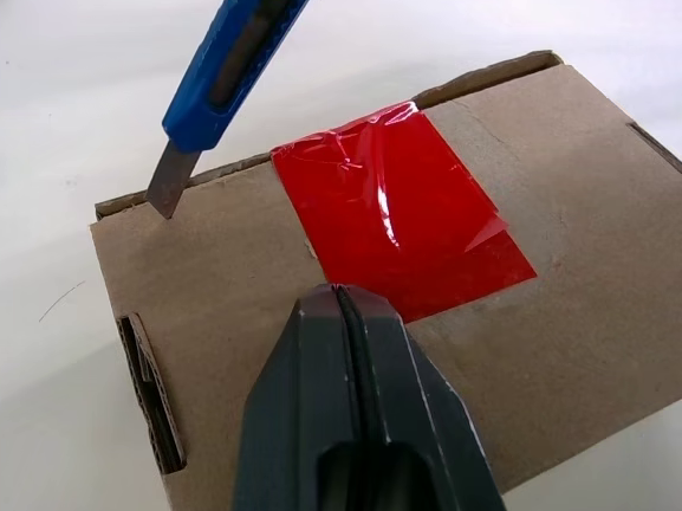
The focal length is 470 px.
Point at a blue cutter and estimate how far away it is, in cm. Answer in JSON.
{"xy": [254, 17], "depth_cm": 8.0}
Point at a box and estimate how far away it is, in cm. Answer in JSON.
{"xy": [557, 360], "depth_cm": 9.2}
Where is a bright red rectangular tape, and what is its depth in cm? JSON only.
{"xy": [400, 221], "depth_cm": 11.0}
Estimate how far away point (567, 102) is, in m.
0.126
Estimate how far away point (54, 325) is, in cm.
15.5
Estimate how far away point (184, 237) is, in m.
0.111
